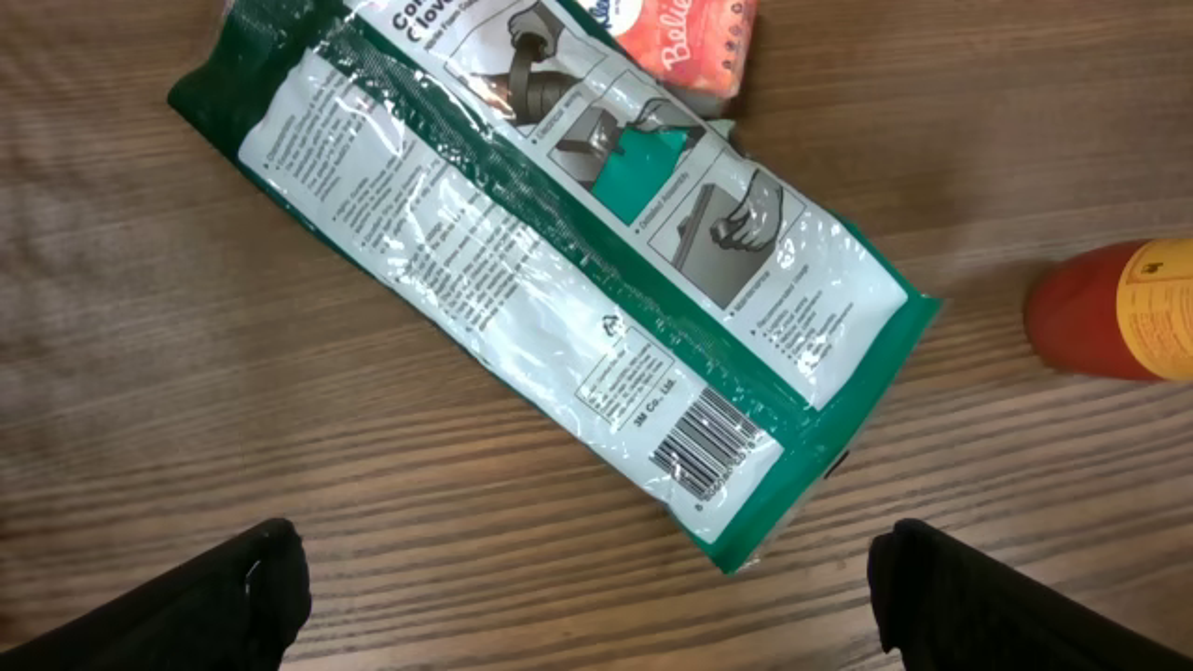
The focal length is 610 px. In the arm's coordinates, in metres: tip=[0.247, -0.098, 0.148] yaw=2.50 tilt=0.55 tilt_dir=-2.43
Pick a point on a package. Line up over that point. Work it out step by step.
Package: pixel (690, 314)
Going straight down, the gripper lands at: (544, 445)
Error right in the image: about 0.051 m
Error up in the image: about 0.052 m
Image right, in the arm's axes = (cos(yaw), sin(yaw)) = (cos(2.50), sin(2.50)) = (-0.801, 0.598)
Image up, in the arm's axes = (-sin(yaw), cos(yaw)) = (-0.598, -0.801)
Move = error right * image right + error up * image up = 0.051 * (-0.801, 0.598) + 0.052 * (-0.598, -0.801) = (-0.072, -0.011) m
Target = tip + move = (0.247, -0.098) + (-0.072, -0.011) = (0.175, -0.109) m
Distance to move = sqrt((-0.072)^2 + (-0.011)^2) = 0.073 m
Lined up to begin with (within 0.02 m)? 0.073 >= 0.02, so no
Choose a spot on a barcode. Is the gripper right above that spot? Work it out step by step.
Barcode: pixel (705, 446)
Going straight down, the gripper lands at: (544, 445)
Error right in the image: about 0.060 m
Error up in the image: about 0.003 m
Image right, in the arm's axes = (cos(yaw), sin(yaw)) = (cos(2.50), sin(2.50)) = (-0.801, 0.598)
Image up, in the arm's axes = (-sin(yaw), cos(yaw)) = (-0.598, -0.801)
Move = error right * image right + error up * image up = 0.060 * (-0.801, 0.598) + 0.003 * (-0.598, -0.801) = (-0.050, 0.033) m
Target = tip + move = (0.247, -0.098) + (-0.050, 0.033) = (0.197, -0.065) m
Distance to move = sqrt((-0.050)^2 + 0.033^2) = 0.060 m
Lined up (within 0.02 m)? 0.060 >= 0.02, so no
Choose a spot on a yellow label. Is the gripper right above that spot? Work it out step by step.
Yellow label: pixel (1158, 273)
Going straight down, the gripper lands at: (544, 445)
Error right in the image: about 0.233 m
Error up in the image: about 0.072 m
Image right, in the arm's axes = (cos(yaw), sin(yaw)) = (cos(2.50), sin(2.50)) = (-0.801, 0.598)
Image up, in the arm's axes = (-sin(yaw), cos(yaw)) = (-0.598, -0.801)
Move = error right * image right + error up * image up = 0.233 * (-0.801, 0.598) + 0.072 * (-0.598, -0.801) = (-0.230, 0.082) m
Target = tip + move = (0.247, -0.098) + (-0.230, 0.082) = (0.017, -0.016) m
Distance to move = sqrt((-0.230)^2 + 0.082^2) = 0.244 m
Lined up (within 0.02 m)? 0.244 >= 0.02, so no
